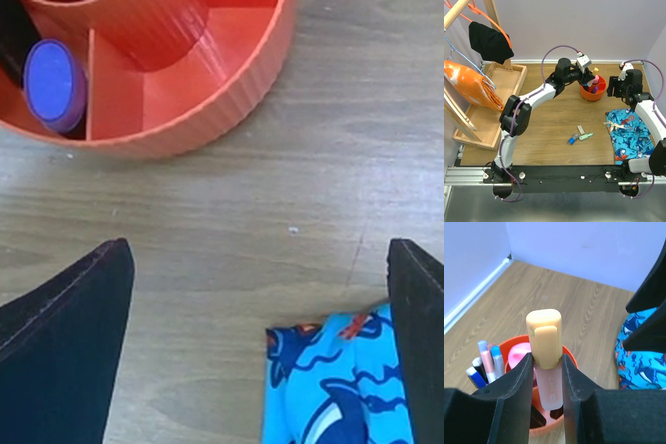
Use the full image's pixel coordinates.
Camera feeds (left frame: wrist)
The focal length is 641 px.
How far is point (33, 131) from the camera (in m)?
0.24
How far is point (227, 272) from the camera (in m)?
0.32
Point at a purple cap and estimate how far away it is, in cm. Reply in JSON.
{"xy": [56, 83], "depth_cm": 19.8}
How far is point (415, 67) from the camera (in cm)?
32.3
